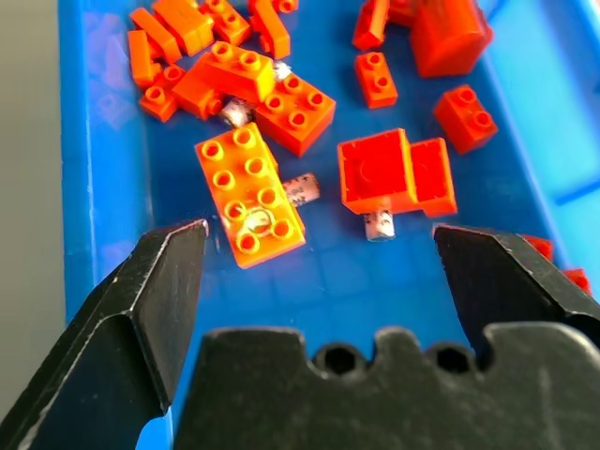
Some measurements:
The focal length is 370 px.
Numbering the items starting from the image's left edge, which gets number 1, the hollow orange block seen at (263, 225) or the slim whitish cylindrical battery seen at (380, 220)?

the hollow orange block

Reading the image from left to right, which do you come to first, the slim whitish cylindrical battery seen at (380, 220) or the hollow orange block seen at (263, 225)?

the hollow orange block

